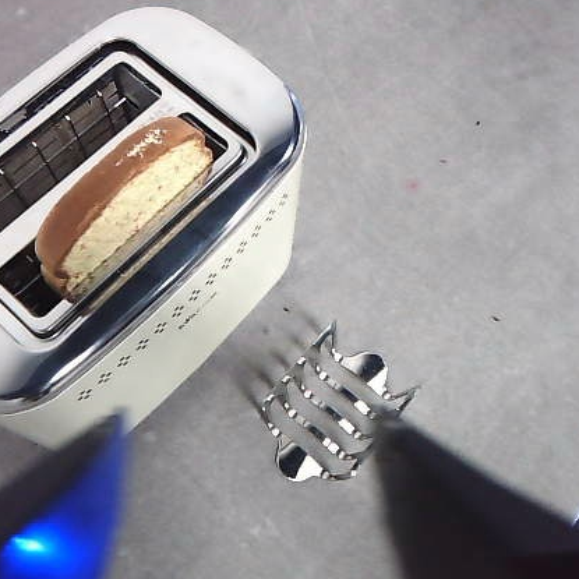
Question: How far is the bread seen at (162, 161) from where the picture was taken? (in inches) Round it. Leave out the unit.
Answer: 12

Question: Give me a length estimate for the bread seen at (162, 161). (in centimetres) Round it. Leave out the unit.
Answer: 10

